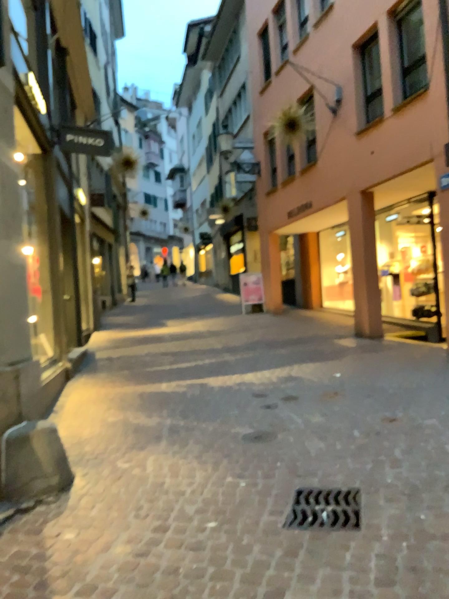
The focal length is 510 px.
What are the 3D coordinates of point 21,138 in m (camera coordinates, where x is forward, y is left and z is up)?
(3.88, 1.55, 1.19)

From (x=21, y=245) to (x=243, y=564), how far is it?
249cm

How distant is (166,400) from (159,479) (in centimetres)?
159

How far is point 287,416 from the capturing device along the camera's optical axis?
4.34 meters

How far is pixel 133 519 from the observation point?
2672 millimetres

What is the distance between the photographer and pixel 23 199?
143 inches

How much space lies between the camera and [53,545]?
2.47 meters

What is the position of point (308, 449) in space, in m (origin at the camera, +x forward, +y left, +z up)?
(3.59, -0.61, -1.11)

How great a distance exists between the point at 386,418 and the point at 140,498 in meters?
2.18

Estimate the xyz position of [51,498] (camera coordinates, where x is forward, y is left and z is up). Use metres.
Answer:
(3.04, 1.03, -1.23)

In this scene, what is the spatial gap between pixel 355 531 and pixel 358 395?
257 centimetres

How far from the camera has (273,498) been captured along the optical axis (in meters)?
2.86

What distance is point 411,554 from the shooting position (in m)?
2.20

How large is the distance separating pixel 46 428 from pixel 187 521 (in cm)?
116

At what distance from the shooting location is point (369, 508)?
2680mm

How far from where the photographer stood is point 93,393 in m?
4.90

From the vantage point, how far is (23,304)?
136 inches
